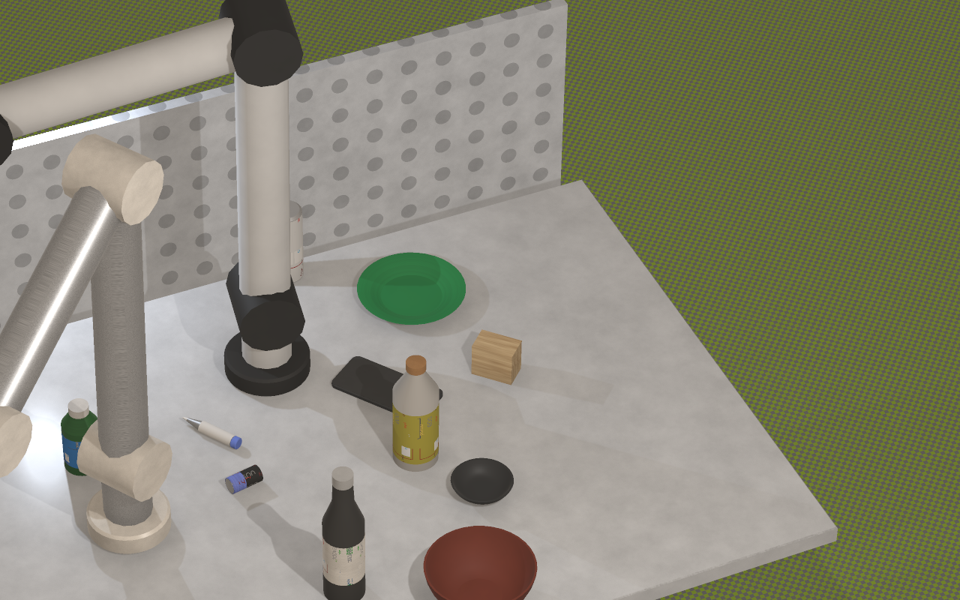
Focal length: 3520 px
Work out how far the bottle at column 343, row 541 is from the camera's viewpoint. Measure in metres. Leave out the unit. 4.89
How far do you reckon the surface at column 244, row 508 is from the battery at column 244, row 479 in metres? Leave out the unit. 0.04
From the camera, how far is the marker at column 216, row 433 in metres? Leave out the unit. 5.21
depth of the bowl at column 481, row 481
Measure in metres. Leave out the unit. 5.16
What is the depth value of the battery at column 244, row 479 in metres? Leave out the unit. 5.13
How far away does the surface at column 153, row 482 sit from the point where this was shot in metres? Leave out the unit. 4.99
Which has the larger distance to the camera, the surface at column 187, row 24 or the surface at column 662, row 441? surface at column 187, row 24
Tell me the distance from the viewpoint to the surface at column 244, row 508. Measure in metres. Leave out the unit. 5.12
